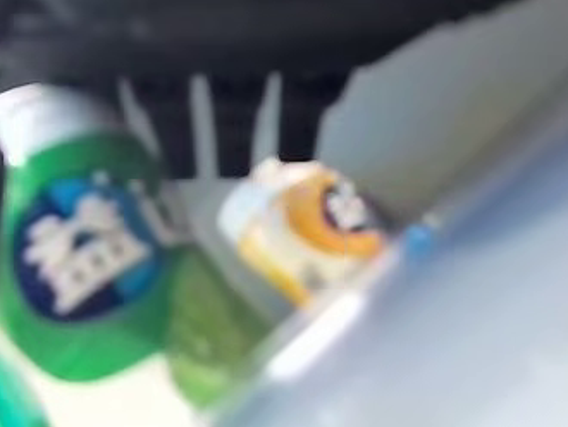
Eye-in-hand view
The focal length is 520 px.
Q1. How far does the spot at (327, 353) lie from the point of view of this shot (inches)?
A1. Estimated at 3.2 in.

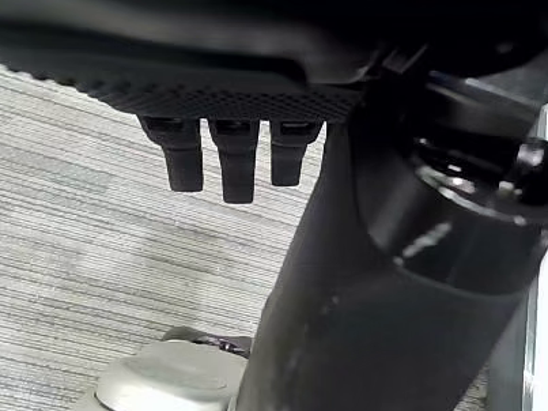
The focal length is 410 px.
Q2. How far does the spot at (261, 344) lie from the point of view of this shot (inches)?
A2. Estimated at 3.8 in.

